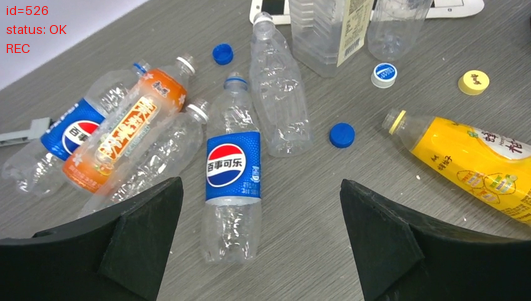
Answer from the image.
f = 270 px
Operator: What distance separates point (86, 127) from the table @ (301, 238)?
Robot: 30.7 centimetres
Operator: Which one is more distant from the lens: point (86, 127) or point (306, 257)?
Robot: point (86, 127)
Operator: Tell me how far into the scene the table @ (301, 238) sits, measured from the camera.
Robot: 30.9 centimetres
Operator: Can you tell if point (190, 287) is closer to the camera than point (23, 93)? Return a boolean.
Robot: true
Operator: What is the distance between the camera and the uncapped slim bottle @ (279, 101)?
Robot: 31.7 centimetres
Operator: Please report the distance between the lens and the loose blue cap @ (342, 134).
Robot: 33.3 centimetres
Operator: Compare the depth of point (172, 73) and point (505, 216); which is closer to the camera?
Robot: point (505, 216)
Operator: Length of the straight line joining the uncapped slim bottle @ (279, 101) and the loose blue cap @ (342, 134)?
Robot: 8.9 centimetres
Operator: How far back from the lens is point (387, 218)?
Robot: 9.3 centimetres
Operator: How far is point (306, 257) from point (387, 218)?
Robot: 22.9 centimetres
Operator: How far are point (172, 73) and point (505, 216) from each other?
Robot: 42.2 centimetres
